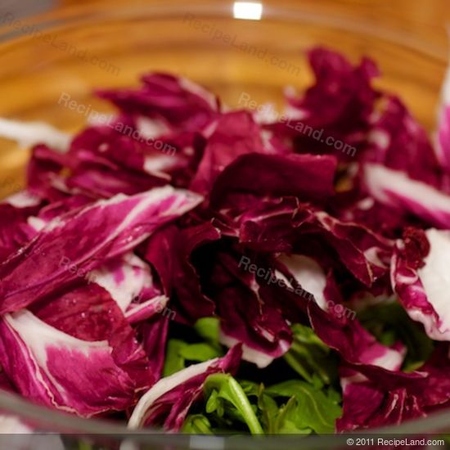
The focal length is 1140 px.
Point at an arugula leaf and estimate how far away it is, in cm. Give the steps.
Pixel: (308, 406)
Edges: (272, 385), (335, 421)
Span in pixels = sqrt((335 - 272)^2 + (421 - 385)^2) = 73 px
Real span: about 2.8 cm
Distance from the camera = focal length * real span / span in pixels = 1140 * 2.8 / 73 = 43.7 cm
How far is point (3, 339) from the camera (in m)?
0.429
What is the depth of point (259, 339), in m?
0.446
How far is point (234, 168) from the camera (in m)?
0.467
